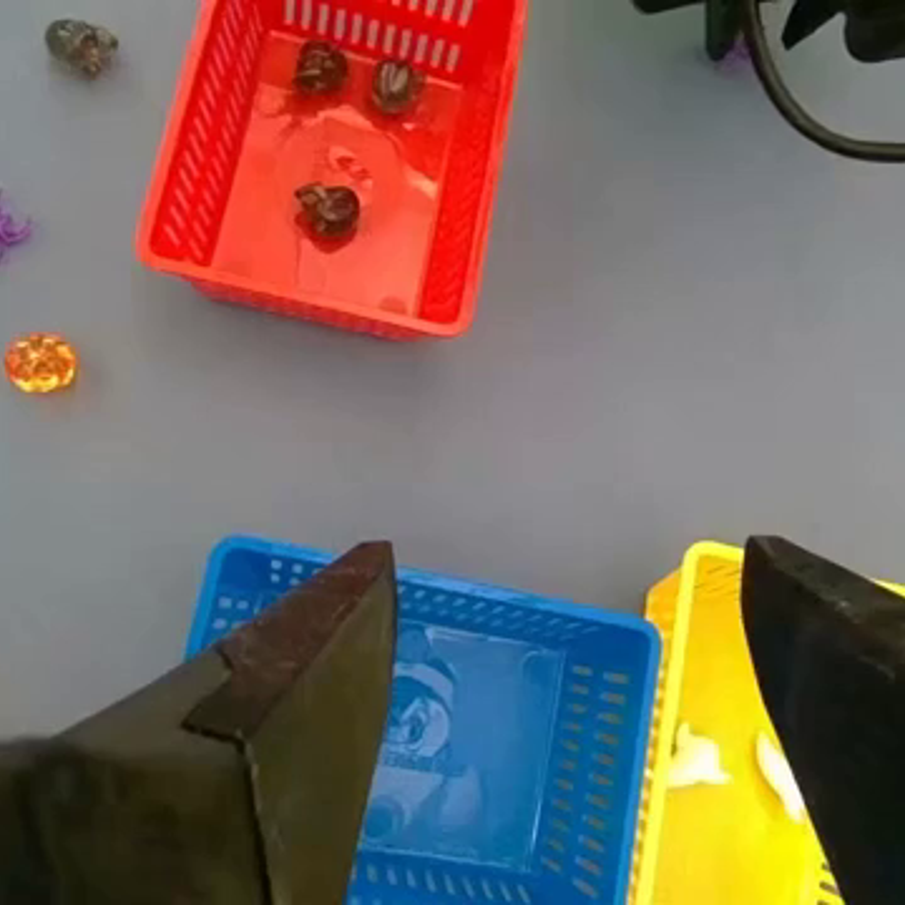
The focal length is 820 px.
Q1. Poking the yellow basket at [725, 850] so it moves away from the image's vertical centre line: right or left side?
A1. Left.

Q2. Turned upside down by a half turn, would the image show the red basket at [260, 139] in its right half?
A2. Yes.

